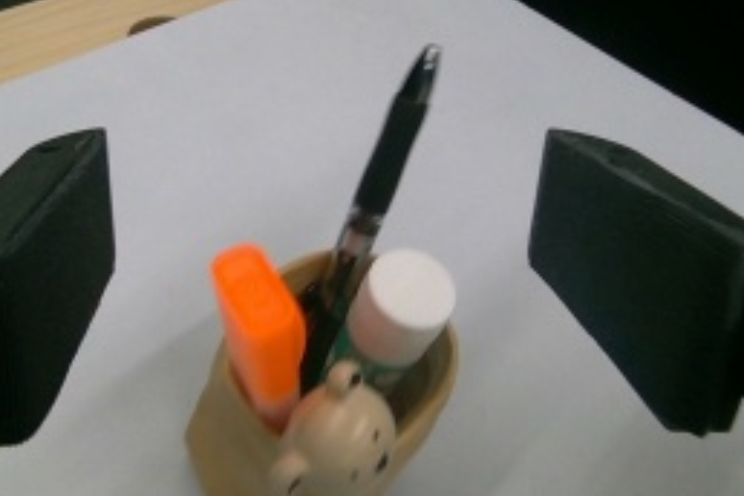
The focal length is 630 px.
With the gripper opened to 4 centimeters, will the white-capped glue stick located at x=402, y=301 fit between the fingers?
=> yes
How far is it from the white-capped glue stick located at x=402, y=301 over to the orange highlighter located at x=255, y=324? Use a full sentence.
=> The distance from the white-capped glue stick located at x=402, y=301 to the orange highlighter located at x=255, y=324 is 4.7 centimeters.
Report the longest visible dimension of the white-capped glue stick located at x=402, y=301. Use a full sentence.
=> End to end, the white-capped glue stick located at x=402, y=301 spans about 3.7 centimeters.
